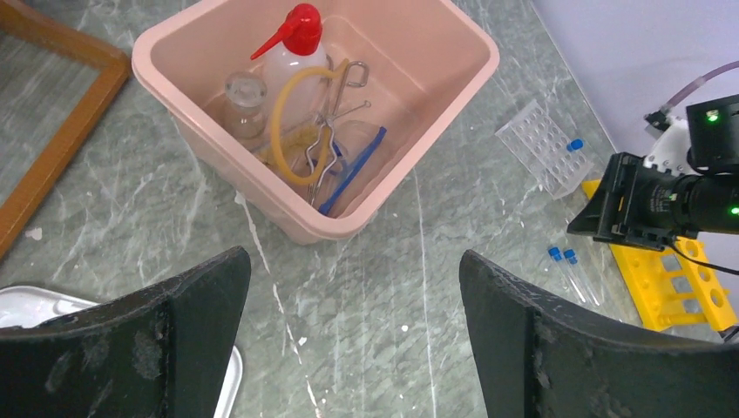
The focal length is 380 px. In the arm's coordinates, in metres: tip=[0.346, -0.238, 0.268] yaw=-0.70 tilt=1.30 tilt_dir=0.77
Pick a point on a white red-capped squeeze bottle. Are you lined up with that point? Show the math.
White red-capped squeeze bottle: pixel (292, 52)
Going straight down, the gripper lands at: (276, 322)
Offset right in the picture ≈ -0.023 m (as if seen from straight overhead; perspective puts the point's pixel right of the landing spot)
Offset up in the picture ≈ 0.226 m
Picture right, in the arm's axes = (cos(yaw), sin(yaw)) = (cos(-0.70), sin(-0.70)) = (0.765, -0.644)
Picture up, in the arm's axes = (-sin(yaw), cos(yaw)) = (0.644, 0.765)
Move = offset right × picture right + offset up × picture up = -0.023 × (0.765, -0.644) + 0.226 × (0.644, 0.765) = (0.128, 0.188) m
Target = tip + move = (0.346, -0.238) + (0.128, 0.188) = (0.474, -0.050) m
Distance to move = √(0.128² + 0.188²) = 0.227 m
Lined up (within 0.02 m)? 0.227 ≥ 0.02, so no
